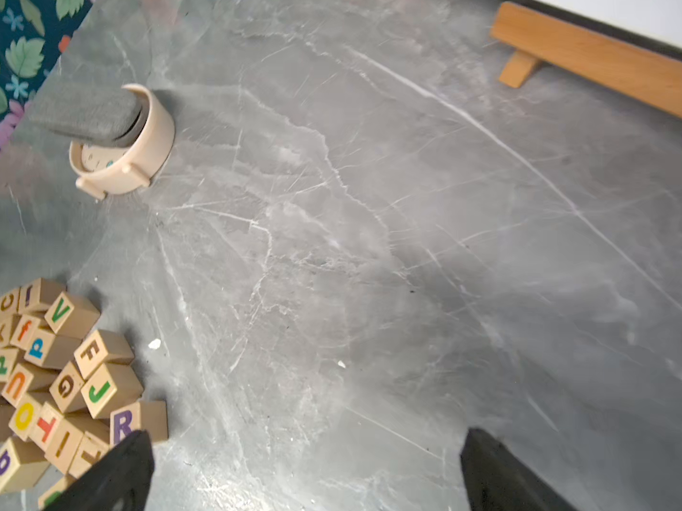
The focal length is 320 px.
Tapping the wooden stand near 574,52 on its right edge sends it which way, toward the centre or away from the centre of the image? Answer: Toward the centre.
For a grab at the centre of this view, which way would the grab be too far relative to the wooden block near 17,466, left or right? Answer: Right.
